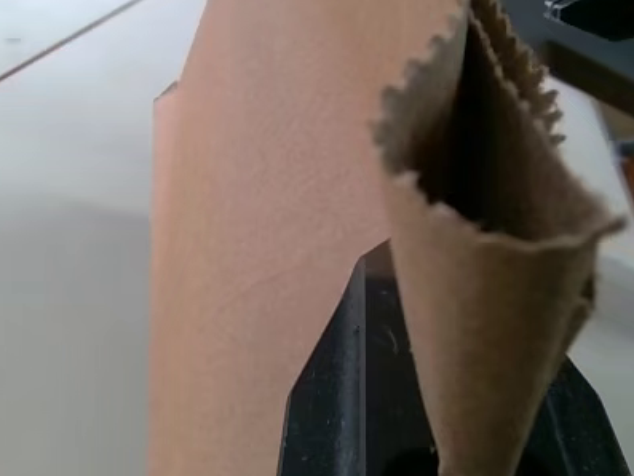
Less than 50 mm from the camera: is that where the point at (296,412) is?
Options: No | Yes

No

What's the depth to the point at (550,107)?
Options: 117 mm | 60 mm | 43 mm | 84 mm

60 mm

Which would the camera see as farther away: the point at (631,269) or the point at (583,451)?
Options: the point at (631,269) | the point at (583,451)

the point at (631,269)

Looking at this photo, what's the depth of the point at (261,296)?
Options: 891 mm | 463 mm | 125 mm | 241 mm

125 mm

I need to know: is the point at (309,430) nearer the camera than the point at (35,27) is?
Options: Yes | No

Yes

